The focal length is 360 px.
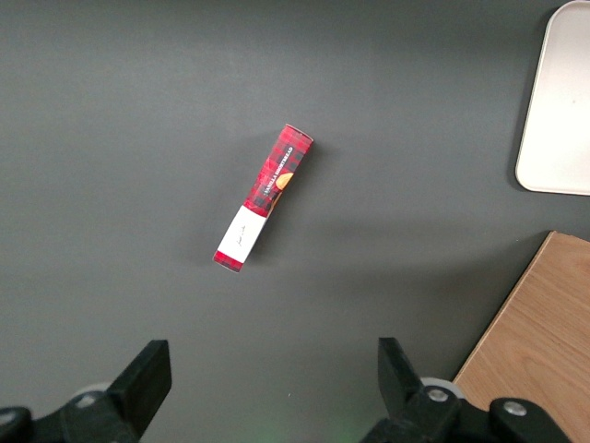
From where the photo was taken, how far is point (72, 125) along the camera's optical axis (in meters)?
0.518

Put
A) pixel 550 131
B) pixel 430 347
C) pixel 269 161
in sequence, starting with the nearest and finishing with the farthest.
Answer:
pixel 269 161 → pixel 550 131 → pixel 430 347

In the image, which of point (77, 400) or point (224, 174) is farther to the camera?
point (224, 174)

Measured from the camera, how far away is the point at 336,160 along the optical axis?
53.2 cm

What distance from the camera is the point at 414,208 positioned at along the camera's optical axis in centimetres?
55.1

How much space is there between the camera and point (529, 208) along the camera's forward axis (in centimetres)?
55.2

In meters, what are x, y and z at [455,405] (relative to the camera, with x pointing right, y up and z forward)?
(0.042, -0.048, 0.095)

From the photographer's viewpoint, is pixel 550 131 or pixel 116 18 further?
pixel 550 131

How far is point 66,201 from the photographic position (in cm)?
54.6

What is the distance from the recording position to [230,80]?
1.646ft

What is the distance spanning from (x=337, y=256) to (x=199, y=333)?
26.9 centimetres

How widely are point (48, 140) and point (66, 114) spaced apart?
1.93 inches

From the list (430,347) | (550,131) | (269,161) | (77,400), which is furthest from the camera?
(430,347)

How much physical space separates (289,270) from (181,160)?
0.782 feet

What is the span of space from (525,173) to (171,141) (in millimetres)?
532

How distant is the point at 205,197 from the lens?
54.6 cm

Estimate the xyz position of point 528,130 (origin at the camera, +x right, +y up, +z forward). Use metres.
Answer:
(0.337, 0.140, 0.518)

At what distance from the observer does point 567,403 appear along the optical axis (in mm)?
425

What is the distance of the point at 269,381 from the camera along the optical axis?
635 millimetres

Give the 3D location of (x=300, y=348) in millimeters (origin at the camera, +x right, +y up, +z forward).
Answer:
(6, -211, 617)

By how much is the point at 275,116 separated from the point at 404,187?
0.220m

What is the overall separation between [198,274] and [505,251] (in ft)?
1.623
